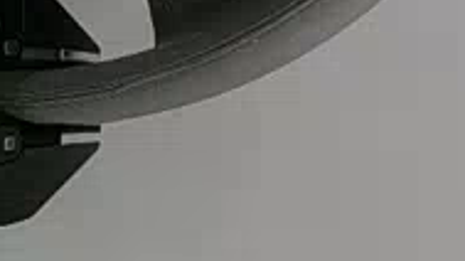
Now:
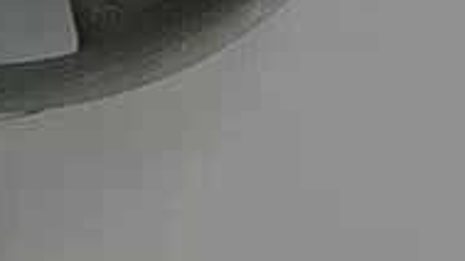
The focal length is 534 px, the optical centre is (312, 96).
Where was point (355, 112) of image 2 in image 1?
[369, 101]
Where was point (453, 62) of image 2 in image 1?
[444, 59]
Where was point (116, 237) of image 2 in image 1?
[190, 205]
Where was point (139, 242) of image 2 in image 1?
[207, 208]
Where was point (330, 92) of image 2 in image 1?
[350, 86]
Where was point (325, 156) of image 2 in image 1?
[348, 136]
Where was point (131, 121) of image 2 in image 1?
[199, 115]
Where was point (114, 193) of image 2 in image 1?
[187, 170]
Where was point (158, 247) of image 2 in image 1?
[222, 211]
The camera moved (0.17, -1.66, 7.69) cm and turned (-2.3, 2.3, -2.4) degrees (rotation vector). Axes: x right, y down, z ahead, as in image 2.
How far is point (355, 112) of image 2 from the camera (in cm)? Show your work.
Same point in image 1: (369, 101)
Lens distortion: small
Without the rotation = (369, 101) rotated by (2.3, -2.3, 2.4) degrees = (348, 82)
Parallax in y = 82 − 112 = -30 px
Pixels from centre = 82 − 96 = -14 px
Depth = (focal length × move down − pixels from centre × move ahead) ÷ parallax = (534 × (-1.66) − (-14) × 7.69) ÷ (-30) = (-886.44 − (-107.66)) ÷ (-30) = -778.78 ÷ (-30) = 26.0 cm
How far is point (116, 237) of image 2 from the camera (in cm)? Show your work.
Same point in image 1: (190, 205)
Lens distortion: small
Without the rotation = (190, 205) rotated by (2.3, -2.3, 2.4) degrees = (164, 178)
Parallax in y = 178 − 237 = -59 px
Pixels from centre = 178 − 96 = 82 px
Depth = (focal length × move down − pixels from centre × move ahead) ÷ parallax = (534 × (-1.66) − 82 × 7.69) ÷ (-59) = (-886.44 − 630.58) ÷ (-59) = -1517.02 ÷ (-59) = 25.7 cm
